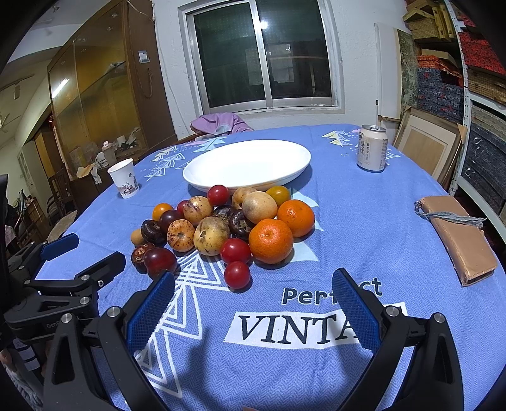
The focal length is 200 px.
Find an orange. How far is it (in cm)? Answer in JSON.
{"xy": [271, 239], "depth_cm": 18.8}
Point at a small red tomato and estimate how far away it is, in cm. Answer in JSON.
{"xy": [237, 276], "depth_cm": 17.6}
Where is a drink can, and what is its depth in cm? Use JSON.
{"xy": [373, 140], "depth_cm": 30.5}
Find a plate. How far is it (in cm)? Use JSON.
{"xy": [261, 164], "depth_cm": 41.0}
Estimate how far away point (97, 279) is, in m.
0.100
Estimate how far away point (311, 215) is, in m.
0.219
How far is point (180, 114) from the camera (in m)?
1.369
